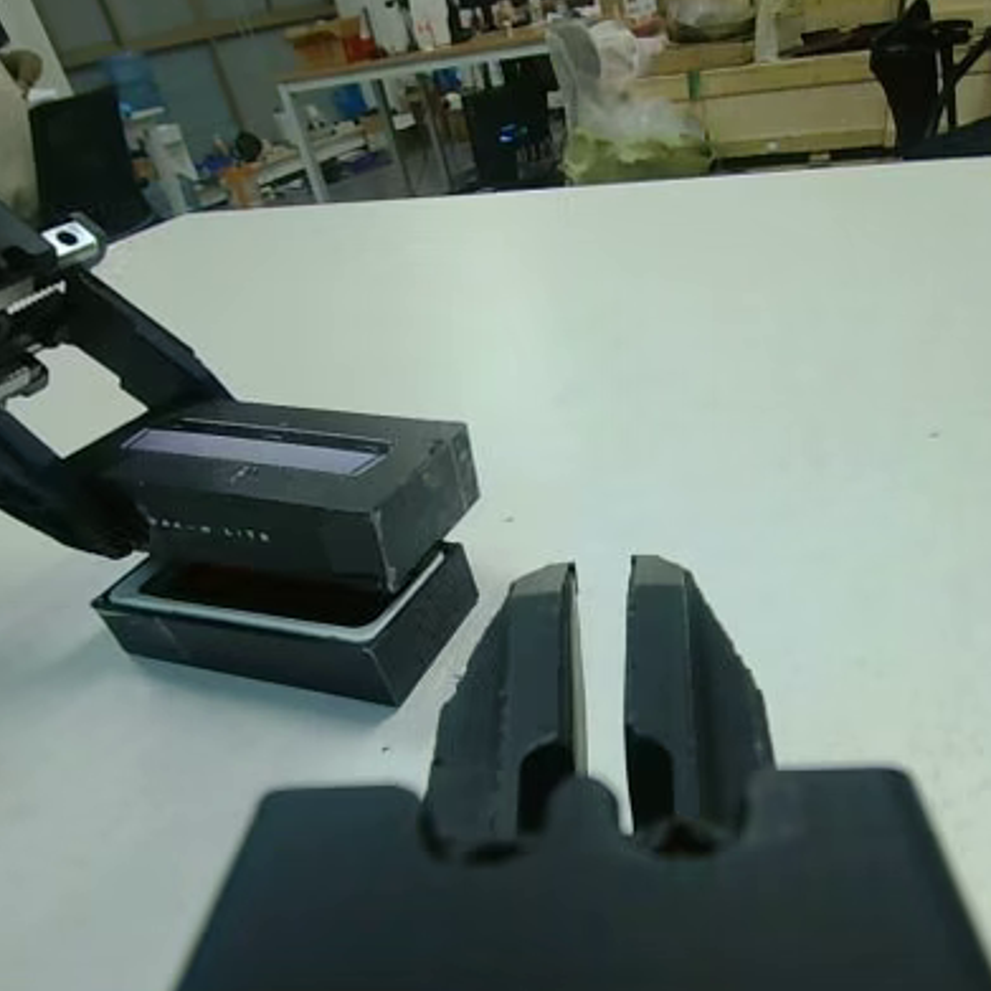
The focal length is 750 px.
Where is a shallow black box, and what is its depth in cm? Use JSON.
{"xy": [351, 655], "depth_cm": 19.8}
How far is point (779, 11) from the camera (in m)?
2.31
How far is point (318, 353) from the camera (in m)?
0.44
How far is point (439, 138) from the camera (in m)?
3.78
